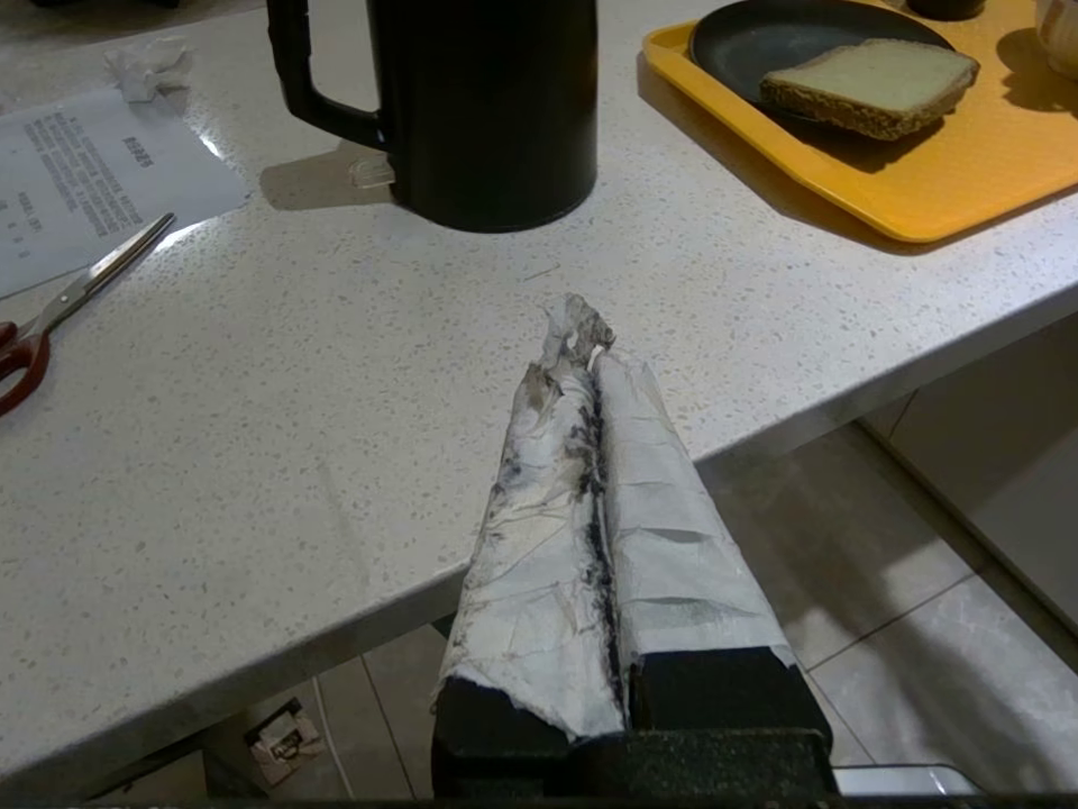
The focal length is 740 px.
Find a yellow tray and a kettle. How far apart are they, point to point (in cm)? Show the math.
Yellow tray: pixel (1042, 130), depth ≈ 51.0 cm
Kettle: pixel (478, 125), depth ≈ 40.1 cm
Gap in the image plane ≈ 39.3 cm
Depth gap = 51.0 − 40.1 = 10.9 cm
Total distance = √(gap in the image plane² + depth gap²) = √(39.3² + 10.9²) = 40.8 cm
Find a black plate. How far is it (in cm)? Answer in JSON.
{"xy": [764, 35], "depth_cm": 58.6}
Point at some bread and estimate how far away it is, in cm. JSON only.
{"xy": [883, 85], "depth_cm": 48.0}
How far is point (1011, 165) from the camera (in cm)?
48.3
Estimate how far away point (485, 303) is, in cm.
40.9
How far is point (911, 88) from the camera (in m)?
0.47
